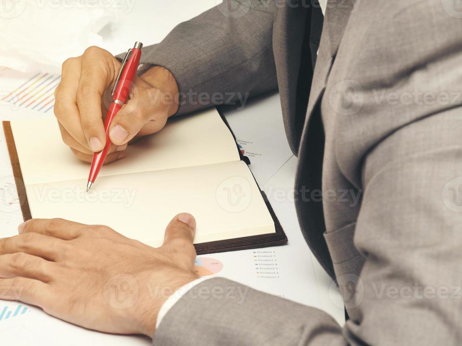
The silver pen clip and the brown notebook cover: which of them is farther from the lens? -> the silver pen clip
The point at (158, 223) and the point at (217, 80): which of them is farther from the lens? -> the point at (217, 80)
The point at (272, 176) and the point at (441, 36): which of them is farther from the lens? -> the point at (272, 176)
How far does the red pen lie from the point of view of this shot, in mm? -> 754 mm
Depth of the open notebook from the viewer, in mm? -> 726 mm
